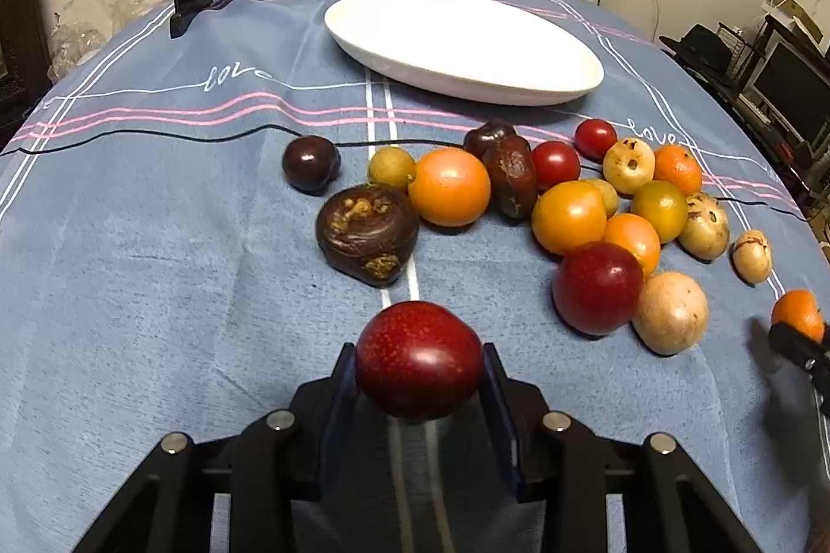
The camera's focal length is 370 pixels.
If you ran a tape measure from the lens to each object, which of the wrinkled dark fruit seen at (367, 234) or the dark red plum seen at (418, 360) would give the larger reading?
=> the wrinkled dark fruit
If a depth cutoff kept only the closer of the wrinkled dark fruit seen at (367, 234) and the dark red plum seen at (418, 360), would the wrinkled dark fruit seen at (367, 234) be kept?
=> no
